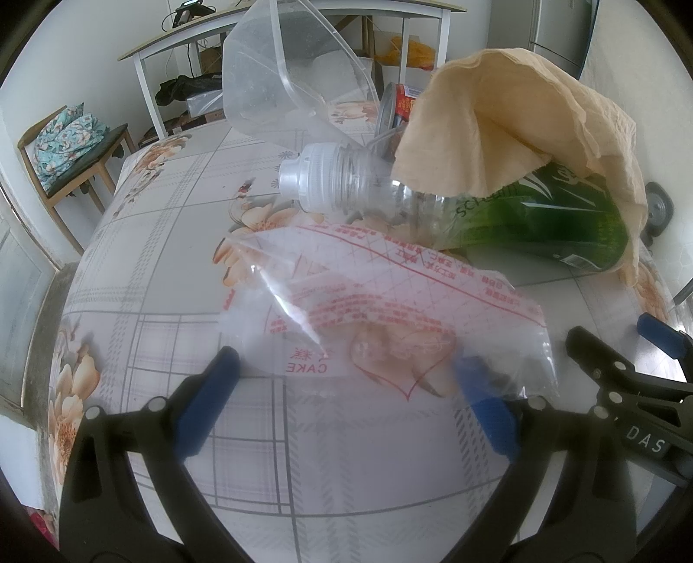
Find the distance between the point at <344, 105> and the camera.
A: 18 centimetres
B: 32 centimetres
Answer: B
Find the distance between the point at <417, 432> and the camera.
A: 18 centimetres
B: 5 centimetres
C: 10 centimetres
Answer: C
Find the distance between the point at <437, 393> and the camera.
A: 10 centimetres
B: 19 centimetres
Answer: A
Find the distance between the point at <494, 209> and the camera.
A: 11 centimetres
B: 23 centimetres
Answer: A
Find the distance between the point at <147, 261> and the camera.
A: 10 centimetres
B: 25 centimetres
C: 16 centimetres
D: 40 centimetres
Answer: C
